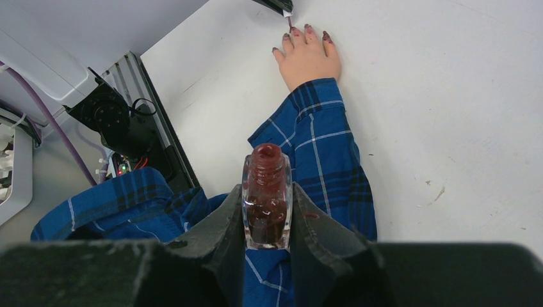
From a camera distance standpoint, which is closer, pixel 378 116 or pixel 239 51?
pixel 378 116

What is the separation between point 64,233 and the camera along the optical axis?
244 mm

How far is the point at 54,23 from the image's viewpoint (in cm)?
56.1

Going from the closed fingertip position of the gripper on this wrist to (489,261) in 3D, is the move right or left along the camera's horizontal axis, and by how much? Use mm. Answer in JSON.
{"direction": "right", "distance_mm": 27}

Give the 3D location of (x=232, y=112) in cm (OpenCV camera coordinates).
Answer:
(-6.5, -7.0, 44.8)

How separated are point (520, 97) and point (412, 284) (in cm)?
38.0

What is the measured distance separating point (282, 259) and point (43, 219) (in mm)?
231

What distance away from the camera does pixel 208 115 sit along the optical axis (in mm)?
468

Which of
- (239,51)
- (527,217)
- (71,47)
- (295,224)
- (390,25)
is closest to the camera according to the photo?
(295,224)

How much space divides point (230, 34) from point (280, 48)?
5.22 inches

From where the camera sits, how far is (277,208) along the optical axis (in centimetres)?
11.4

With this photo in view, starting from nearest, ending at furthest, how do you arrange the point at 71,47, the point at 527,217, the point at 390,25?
the point at 527,217
the point at 390,25
the point at 71,47

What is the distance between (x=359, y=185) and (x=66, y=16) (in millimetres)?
662

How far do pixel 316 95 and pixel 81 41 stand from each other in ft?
1.885

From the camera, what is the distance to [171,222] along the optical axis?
24.9 centimetres

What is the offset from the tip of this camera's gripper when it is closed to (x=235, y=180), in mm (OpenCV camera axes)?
(-51, 17, 244)

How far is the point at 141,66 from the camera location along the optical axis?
62.6 centimetres

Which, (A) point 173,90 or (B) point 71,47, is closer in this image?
(A) point 173,90

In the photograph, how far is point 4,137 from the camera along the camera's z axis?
0.632 m

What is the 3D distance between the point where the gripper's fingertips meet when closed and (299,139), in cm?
18.8

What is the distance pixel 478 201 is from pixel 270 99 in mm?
293

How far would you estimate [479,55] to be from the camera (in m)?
0.336

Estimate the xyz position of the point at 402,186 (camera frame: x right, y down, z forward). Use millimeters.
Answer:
(145, 34, 306)

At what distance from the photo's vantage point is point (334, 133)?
1.010 feet

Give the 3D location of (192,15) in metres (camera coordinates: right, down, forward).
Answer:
(-0.182, -0.322, 0.627)

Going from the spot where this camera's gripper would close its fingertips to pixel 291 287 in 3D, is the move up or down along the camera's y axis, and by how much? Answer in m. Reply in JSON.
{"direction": "down", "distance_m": 0.109}

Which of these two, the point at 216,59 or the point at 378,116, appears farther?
the point at 216,59
